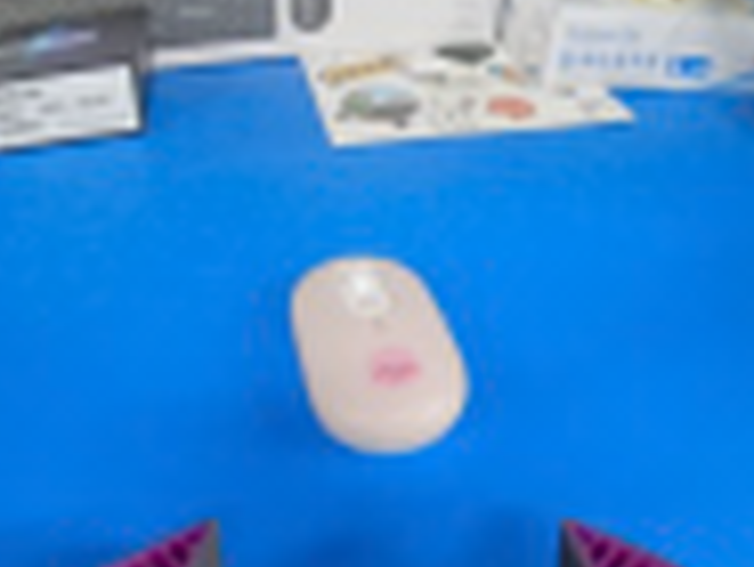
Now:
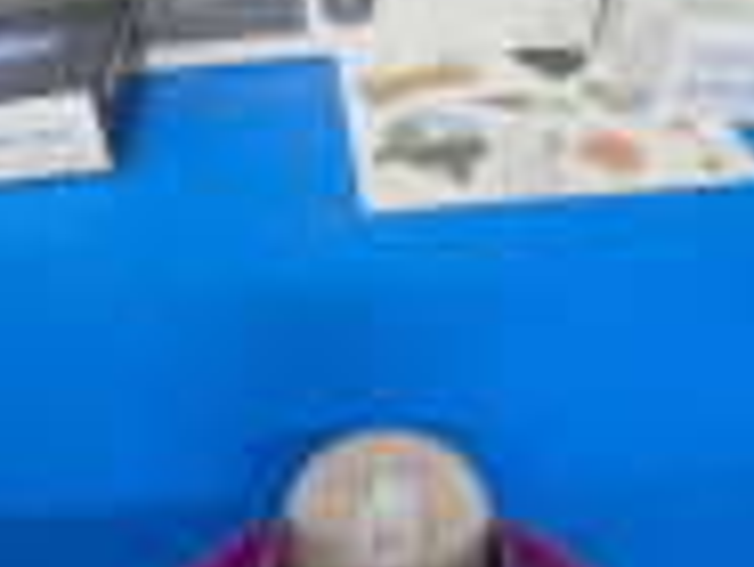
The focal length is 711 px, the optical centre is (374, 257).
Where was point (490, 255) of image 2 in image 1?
[426, 168]
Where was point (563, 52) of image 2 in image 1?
[473, 47]
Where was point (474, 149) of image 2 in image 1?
[409, 108]
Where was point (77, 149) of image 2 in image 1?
[114, 113]
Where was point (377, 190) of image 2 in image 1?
[340, 133]
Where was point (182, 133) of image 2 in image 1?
[187, 109]
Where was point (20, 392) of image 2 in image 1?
[89, 264]
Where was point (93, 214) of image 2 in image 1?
[124, 165]
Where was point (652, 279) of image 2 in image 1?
[545, 179]
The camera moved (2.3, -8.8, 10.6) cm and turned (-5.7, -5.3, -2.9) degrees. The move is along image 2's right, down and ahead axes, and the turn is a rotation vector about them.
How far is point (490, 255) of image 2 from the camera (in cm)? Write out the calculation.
Same point in image 1: (426, 168)
Lens distortion: small
Without the rotation = (426, 168) rotated by (5.7, 5.3, 2.9) degrees = (501, 98)
Parallax in y = 98 − 255 = -157 px
Pixels from centre = 98 − 257 = -159 px
Depth = (focal length × move down − pixels from centre × move ahead) / parallax = (711 × (-8.8) − (-159) × 10.6) / (-157) = (-6256.8 − (-1685.4)) / (-157) = -4571.4 / (-157) = 29.1 cm
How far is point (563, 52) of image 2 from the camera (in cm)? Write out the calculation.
Same point in image 1: (473, 47)
Lens distortion: too large to triangulate
Depth by eye ≈ 41.0 cm
